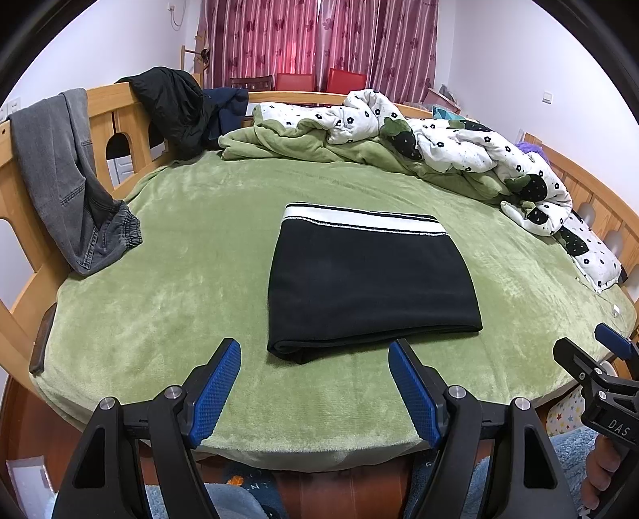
Operator: Which is at a greater distance from the camera, the point at (475, 375) or the point at (347, 484)?
A) the point at (347, 484)
B) the point at (475, 375)
Robot: A
Operator: What's the z-distance of the point at (456, 118) from the camera?
A) 207.2 cm
B) 89.7 cm
C) 136.4 cm
Robot: B
Operator: From this vantage point, how far off is the point at (222, 259)?
A) 62.5 cm
B) 41.9 cm
Robot: B
Operator: Between the point at (244, 450) and the point at (222, 259), what's the distance?
A) 50.7 cm
B) 31.4 cm
Robot: B
Operator: How much is the distance from the point at (366, 451) to the point at (456, 118)?
A) 88.1 cm
B) 125.6 cm
Robot: B
